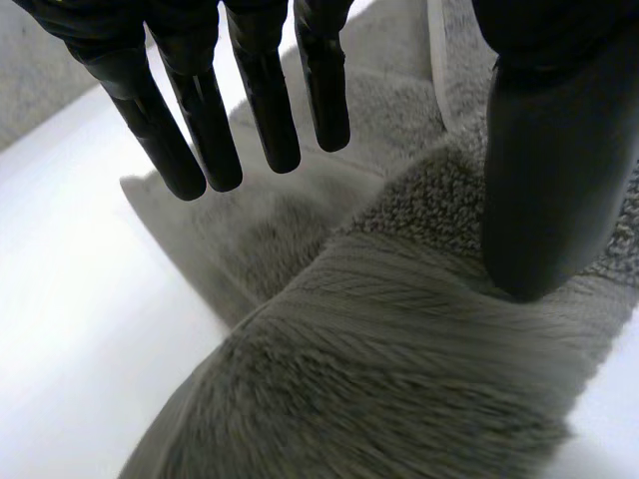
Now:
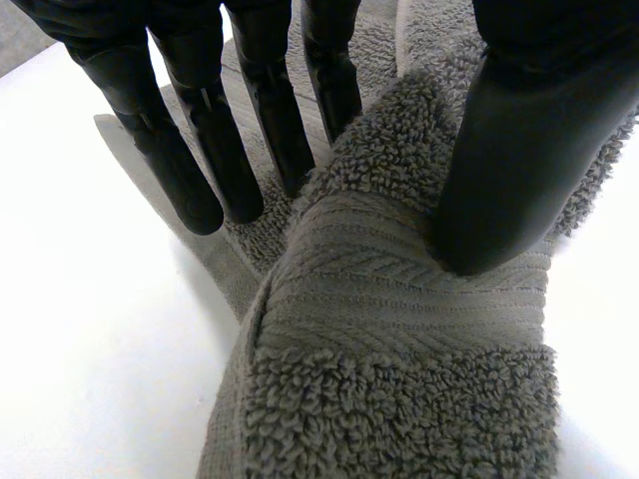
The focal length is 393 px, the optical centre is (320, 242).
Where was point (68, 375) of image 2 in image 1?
[99, 451]
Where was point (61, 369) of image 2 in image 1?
[92, 445]
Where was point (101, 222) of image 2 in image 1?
[127, 283]
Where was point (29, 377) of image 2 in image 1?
[59, 454]
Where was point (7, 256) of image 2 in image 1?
[36, 321]
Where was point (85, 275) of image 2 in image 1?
[113, 341]
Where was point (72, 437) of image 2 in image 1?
out of view
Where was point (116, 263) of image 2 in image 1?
[144, 327]
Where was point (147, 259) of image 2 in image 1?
[175, 323]
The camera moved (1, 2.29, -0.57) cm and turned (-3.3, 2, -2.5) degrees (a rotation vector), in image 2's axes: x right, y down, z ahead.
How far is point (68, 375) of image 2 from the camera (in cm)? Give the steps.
Match in image 1: (99, 451)
Lens distortion: small
Without the rotation = (99, 451) rotated by (3.3, -2, 2.5) degrees = (79, 417)
Shift in y = 417 − 375 = 42 px
Pixels from centre = 417 − 242 = 175 px
Depth = (focal length × move down − pixels from centre × move ahead) ÷ shift = (393 × 2.29 − 175 × (-0.57)) ÷ 42 = (899.97 − (-99.75)) ÷ 42 = 999.72 ÷ 42 = 23.8 cm
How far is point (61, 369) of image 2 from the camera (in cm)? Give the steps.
Match in image 1: (92, 445)
Lens distortion: small
Without the rotation = (92, 445) rotated by (3.3, -2, 2.5) degrees = (72, 411)
Shift in y = 411 − 369 = 42 px
Pixels from centre = 411 − 242 = 169 px
Depth = (focal length × move down − pixels from centre × move ahead) ÷ shift = (393 × 2.29 − 169 × (-0.57)) ÷ 42 = (899.97 − (-96.33)) ÷ 42 = 996.3 ÷ 42 = 23.7 cm
